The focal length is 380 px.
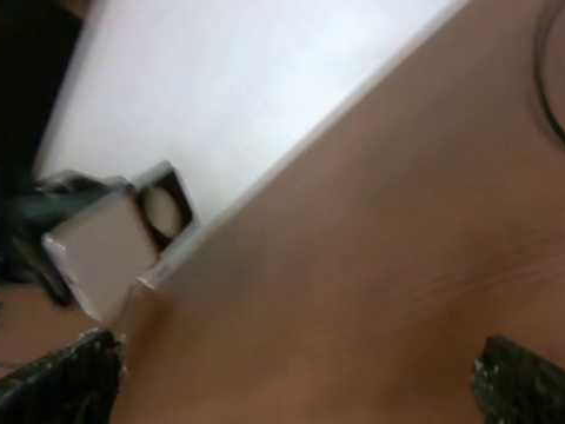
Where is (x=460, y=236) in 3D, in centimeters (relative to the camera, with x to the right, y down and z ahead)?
(13.6, 1.8, 28.4)

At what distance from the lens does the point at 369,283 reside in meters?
0.34

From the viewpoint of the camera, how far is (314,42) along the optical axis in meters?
0.56

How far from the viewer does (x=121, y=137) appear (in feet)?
2.48

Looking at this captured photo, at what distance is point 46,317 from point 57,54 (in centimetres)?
63.5

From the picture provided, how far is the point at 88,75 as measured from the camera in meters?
0.67

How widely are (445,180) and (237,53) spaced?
0.40 meters

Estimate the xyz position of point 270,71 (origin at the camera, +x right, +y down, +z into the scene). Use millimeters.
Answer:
(-19, -223, 605)

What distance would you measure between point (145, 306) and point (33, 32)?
2.323ft

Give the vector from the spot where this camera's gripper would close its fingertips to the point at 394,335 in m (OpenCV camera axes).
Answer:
(0.082, 0.060, 0.193)

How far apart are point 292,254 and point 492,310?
0.29 metres

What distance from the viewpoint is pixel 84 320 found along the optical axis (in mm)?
998

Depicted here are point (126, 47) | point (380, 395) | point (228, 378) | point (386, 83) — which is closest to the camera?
point (380, 395)

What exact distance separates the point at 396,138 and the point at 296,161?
0.27m

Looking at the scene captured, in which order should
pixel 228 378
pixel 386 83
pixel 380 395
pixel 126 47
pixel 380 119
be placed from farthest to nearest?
pixel 126 47
pixel 386 83
pixel 380 119
pixel 228 378
pixel 380 395

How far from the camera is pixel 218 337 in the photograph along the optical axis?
1.832 ft

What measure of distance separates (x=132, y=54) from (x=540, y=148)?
1.976ft

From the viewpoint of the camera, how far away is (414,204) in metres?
0.35

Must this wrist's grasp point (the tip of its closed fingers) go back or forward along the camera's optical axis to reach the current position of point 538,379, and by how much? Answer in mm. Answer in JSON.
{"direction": "back", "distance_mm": 25}

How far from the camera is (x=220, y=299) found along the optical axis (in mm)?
636

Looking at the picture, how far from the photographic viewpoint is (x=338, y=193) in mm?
488

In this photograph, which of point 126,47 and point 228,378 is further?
point 126,47

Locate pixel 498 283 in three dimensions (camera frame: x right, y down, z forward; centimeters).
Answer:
(13.9, 4.6, 23.8)

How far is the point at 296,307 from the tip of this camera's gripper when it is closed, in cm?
34.1

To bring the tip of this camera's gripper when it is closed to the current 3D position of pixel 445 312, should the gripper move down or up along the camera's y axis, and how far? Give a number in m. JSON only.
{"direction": "down", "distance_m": 0.036}

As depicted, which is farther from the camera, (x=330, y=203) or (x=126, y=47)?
(x=126, y=47)
